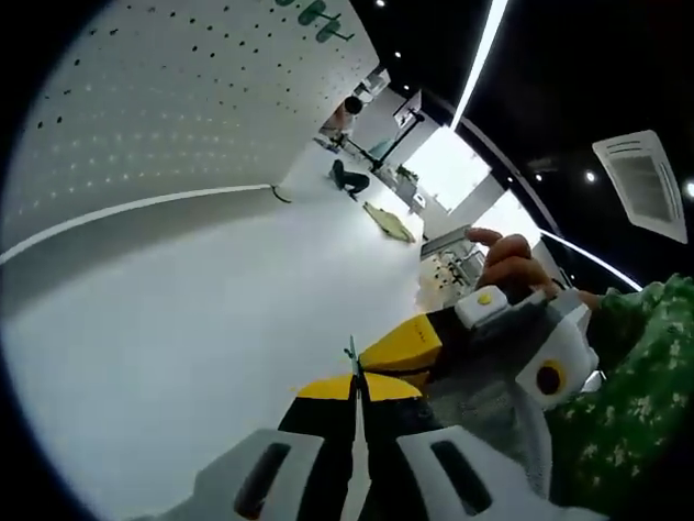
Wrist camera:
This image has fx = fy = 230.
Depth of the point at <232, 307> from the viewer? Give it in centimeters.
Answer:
22.9 centimeters.
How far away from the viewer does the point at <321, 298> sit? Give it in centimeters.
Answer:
34.1 centimeters.
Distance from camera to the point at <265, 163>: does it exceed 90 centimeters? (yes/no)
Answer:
No.
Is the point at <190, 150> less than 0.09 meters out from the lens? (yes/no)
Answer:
No.
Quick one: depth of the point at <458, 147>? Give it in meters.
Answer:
4.699 meters.
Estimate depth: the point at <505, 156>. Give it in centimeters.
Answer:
367.2 centimeters.
